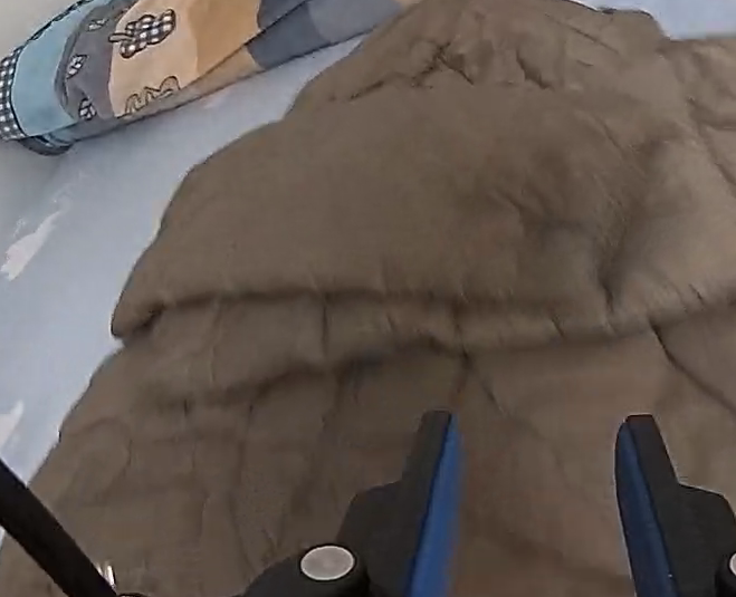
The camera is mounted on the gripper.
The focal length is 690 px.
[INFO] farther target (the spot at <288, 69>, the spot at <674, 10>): the spot at <288, 69>
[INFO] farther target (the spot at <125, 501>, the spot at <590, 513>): the spot at <125, 501>
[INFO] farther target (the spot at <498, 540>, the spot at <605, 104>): the spot at <605, 104>
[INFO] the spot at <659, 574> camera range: 8 centimeters
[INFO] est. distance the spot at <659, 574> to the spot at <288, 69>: 83 centimeters
